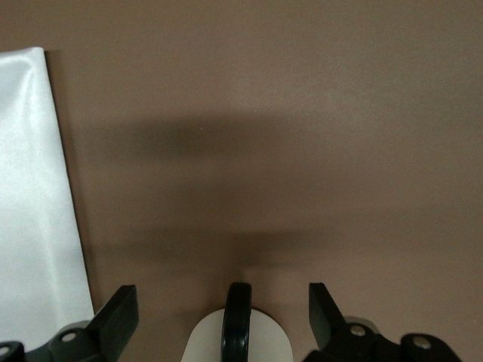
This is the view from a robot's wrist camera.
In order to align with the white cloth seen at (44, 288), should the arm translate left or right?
Left

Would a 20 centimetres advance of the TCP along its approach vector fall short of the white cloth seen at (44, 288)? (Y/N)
N

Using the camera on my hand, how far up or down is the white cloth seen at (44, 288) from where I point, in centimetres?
4.4 centimetres down

